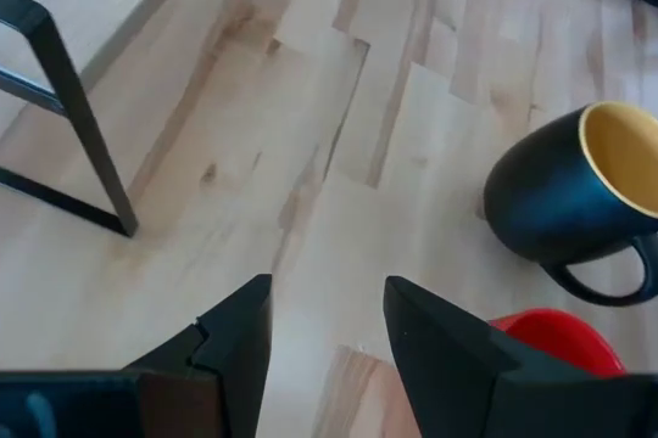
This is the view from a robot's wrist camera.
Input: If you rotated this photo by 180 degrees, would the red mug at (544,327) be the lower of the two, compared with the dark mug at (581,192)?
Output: No.
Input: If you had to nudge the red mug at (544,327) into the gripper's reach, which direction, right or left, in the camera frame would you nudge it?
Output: Left.
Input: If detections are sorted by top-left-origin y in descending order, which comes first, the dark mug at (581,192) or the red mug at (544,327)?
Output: The red mug.
